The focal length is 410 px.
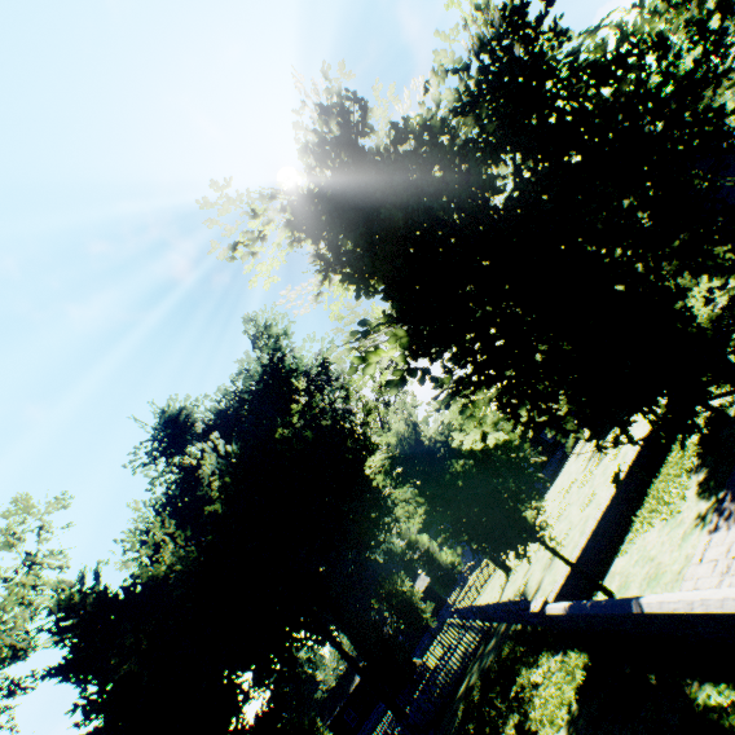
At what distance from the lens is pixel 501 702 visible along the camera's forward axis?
43.1 ft

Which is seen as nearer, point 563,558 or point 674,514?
point 674,514

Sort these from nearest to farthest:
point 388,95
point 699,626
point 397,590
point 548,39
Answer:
point 548,39 → point 388,95 → point 699,626 → point 397,590

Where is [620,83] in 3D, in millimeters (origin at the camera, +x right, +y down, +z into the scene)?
(2493, -2799, 3967)

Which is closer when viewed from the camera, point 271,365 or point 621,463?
point 621,463

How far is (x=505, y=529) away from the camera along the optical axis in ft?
40.0

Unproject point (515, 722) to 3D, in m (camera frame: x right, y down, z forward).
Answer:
(4.03, 9.65, 11.17)

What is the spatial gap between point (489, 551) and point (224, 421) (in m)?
33.1

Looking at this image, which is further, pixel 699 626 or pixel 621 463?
pixel 621 463

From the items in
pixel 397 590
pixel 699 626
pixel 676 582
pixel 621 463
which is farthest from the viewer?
pixel 397 590

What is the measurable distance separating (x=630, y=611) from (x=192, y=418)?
40314mm

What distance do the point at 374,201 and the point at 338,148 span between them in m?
0.97

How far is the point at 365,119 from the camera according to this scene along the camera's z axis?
5062 mm

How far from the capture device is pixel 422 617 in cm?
3886

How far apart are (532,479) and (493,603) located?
34.2 feet

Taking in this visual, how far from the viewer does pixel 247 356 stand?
51119mm

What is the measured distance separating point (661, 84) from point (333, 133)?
3805 mm

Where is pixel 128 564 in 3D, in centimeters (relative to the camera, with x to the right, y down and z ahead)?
(-1138, 942, 2030)

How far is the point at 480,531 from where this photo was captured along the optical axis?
37.3 ft

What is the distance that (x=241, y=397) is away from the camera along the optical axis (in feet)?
151

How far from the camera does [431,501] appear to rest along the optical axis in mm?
12524

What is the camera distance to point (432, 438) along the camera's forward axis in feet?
45.0

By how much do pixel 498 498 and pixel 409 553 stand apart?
64.6 meters
